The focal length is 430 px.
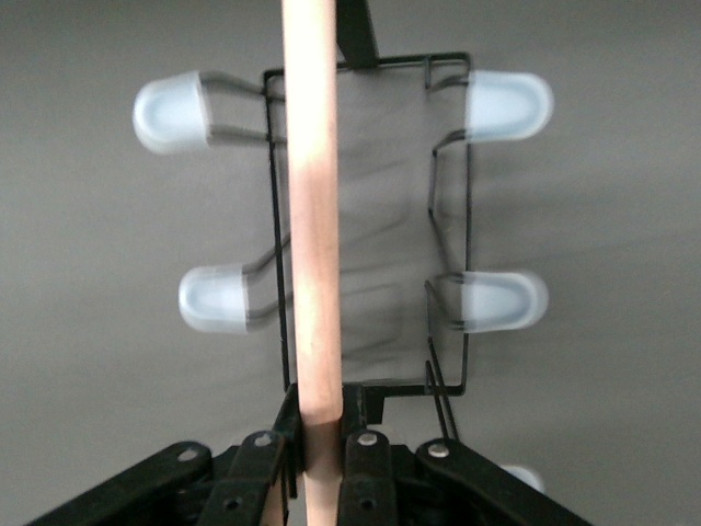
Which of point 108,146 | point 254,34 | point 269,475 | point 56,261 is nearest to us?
point 269,475

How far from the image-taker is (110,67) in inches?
11.27

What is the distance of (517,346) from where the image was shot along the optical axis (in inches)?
12.48

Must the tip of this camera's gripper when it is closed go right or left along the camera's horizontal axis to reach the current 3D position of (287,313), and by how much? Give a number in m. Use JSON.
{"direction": "left", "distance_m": 0.040}

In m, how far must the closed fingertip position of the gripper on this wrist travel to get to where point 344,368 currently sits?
0.17

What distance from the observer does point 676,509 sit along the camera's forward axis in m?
0.34

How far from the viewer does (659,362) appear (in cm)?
31.3

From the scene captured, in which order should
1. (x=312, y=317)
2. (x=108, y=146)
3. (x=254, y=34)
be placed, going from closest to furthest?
(x=312, y=317), (x=254, y=34), (x=108, y=146)

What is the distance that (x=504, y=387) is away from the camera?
326 millimetres

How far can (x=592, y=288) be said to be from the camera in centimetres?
30.3

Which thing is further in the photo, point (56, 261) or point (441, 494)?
point (56, 261)

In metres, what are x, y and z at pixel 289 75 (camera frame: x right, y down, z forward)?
(-0.017, -0.051, 0.112)

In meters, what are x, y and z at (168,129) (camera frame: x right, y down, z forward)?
(-0.077, -0.057, 0.174)

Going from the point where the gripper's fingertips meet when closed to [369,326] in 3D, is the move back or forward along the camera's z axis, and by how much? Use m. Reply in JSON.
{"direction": "forward", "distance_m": 0.156}

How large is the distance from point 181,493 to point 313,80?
0.11 meters

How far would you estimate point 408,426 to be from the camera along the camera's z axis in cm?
33.9

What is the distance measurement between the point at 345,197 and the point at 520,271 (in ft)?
0.44

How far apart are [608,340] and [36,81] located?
44.7cm

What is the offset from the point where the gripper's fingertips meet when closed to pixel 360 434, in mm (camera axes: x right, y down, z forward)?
(12, -15, -44)

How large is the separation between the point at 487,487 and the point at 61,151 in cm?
34.3

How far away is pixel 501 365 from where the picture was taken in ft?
1.05

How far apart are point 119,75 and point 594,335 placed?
1.258 ft

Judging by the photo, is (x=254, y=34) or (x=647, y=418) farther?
(x=647, y=418)

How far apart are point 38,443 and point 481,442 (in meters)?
0.38

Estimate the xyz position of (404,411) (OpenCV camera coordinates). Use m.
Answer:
(0.040, 0.114, 0.336)

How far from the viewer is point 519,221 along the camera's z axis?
0.967ft

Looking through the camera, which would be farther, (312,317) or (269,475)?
(312,317)
